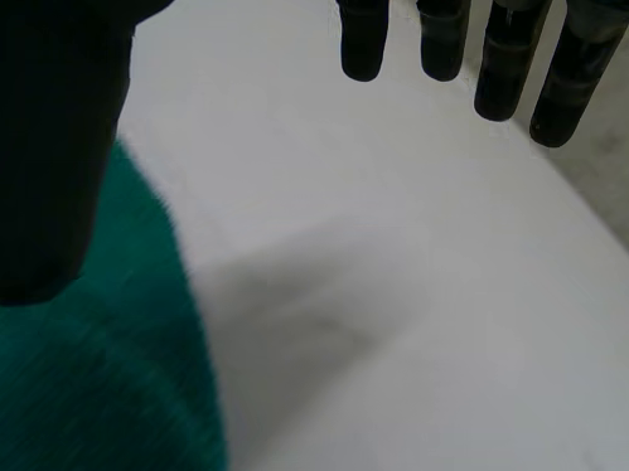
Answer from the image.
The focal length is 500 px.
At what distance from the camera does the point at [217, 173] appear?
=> Approx. 329mm
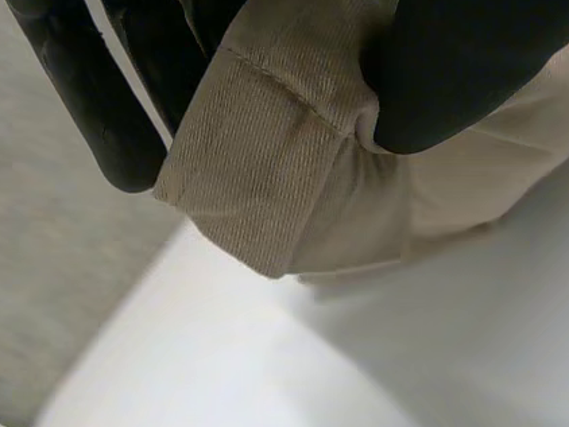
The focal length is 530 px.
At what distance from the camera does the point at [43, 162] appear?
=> Approx. 692mm
